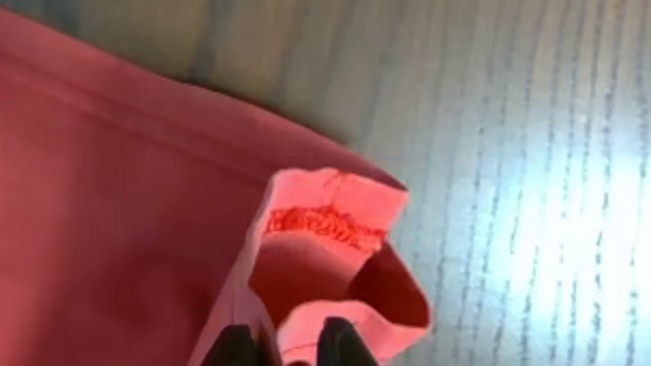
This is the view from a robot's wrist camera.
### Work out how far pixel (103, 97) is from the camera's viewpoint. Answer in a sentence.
Measured from the camera, pixel (103, 97) is 19.4 cm away.

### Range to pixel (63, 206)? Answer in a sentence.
Relative to the camera, pixel (63, 206) sits at a depth of 20.0 cm.

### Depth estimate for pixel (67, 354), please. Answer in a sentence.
Relative to the camera, pixel (67, 354) sits at a depth of 20.7 cm.

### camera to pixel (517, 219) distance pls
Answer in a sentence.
The range from the camera to pixel (517, 219) is 21.5 cm.

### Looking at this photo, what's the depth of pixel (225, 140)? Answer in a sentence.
Pixel (225, 140) appears at a camera distance of 19.8 cm.

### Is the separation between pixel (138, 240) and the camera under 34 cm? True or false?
true

